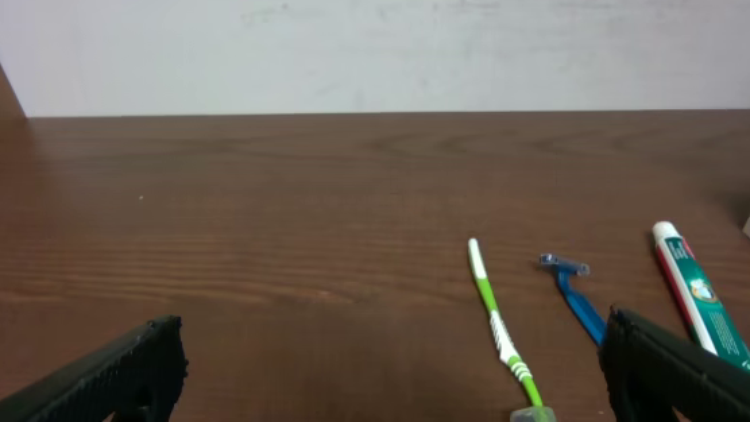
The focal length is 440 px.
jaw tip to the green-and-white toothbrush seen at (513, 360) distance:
8.0 inches.
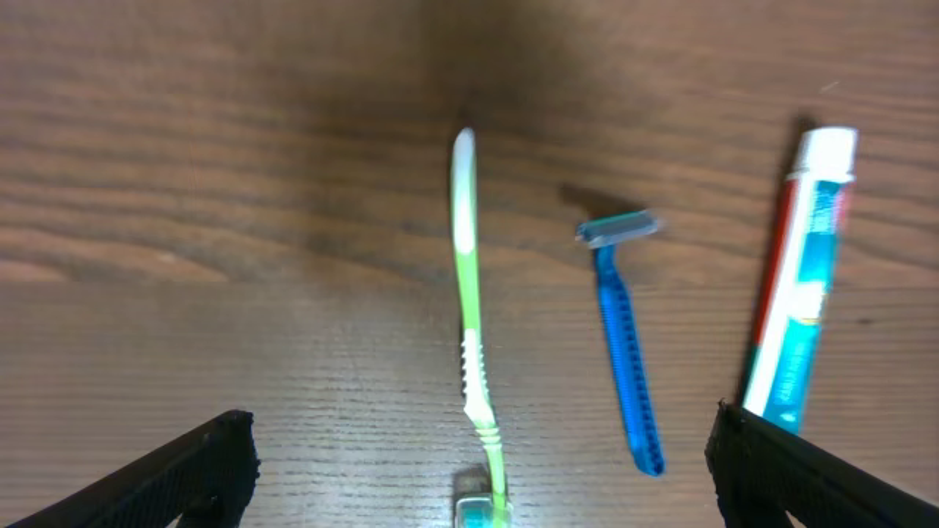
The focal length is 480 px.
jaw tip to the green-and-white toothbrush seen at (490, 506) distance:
5.0 inches.
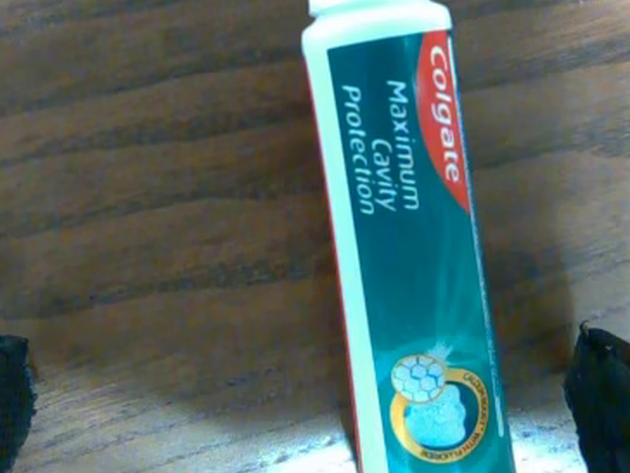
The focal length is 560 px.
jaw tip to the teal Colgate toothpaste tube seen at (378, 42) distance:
2.2 inches.
